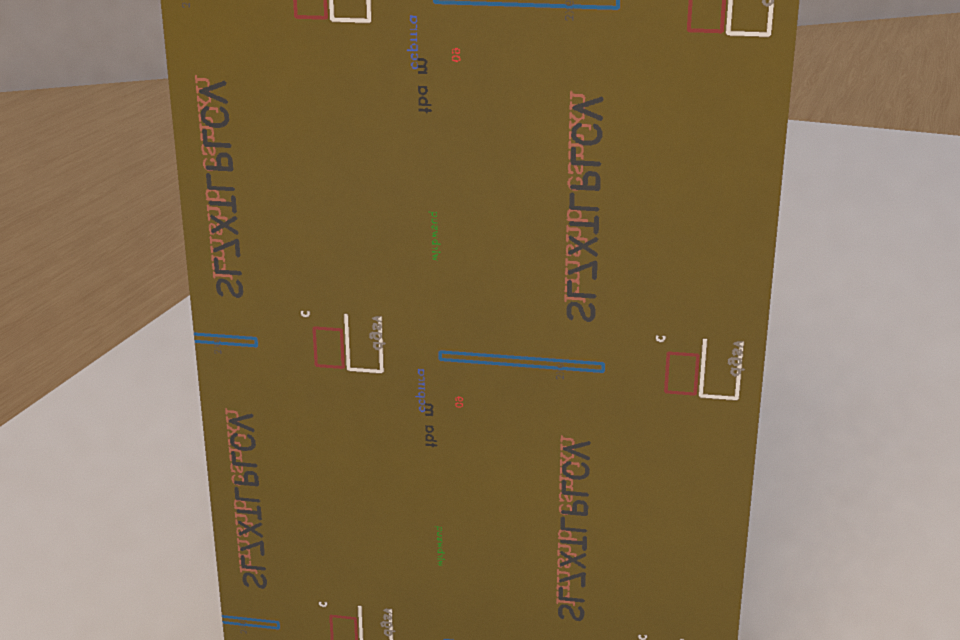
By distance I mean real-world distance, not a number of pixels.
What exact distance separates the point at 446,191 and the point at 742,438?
0.207 ft

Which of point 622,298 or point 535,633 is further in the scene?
point 535,633

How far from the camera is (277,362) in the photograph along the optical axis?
228 millimetres

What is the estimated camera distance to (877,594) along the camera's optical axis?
0.319 m

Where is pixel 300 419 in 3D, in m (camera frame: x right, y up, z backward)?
(-0.031, -0.017, -0.232)

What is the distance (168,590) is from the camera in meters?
0.321

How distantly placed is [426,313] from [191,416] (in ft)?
0.655

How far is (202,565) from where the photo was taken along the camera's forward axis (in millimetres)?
330

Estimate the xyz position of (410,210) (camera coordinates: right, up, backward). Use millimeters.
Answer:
(-11, 17, -212)

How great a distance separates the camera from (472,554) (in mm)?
237

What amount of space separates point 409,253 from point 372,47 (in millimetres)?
34

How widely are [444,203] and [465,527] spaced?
6.0cm

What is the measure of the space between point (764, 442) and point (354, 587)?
0.177 metres

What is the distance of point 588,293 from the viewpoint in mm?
213

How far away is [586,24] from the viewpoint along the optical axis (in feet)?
0.642

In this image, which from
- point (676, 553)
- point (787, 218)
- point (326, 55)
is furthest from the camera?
point (787, 218)

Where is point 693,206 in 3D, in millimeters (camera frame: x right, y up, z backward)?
(33, 17, -204)

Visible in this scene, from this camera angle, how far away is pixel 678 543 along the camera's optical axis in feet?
0.752

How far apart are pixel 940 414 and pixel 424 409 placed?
0.229m

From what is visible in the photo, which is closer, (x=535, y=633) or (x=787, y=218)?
(x=535, y=633)

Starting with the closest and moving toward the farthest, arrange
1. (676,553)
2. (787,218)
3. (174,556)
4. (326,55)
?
(326,55) < (676,553) < (174,556) < (787,218)

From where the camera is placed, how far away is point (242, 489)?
9.45 inches

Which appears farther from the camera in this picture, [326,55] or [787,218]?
[787,218]
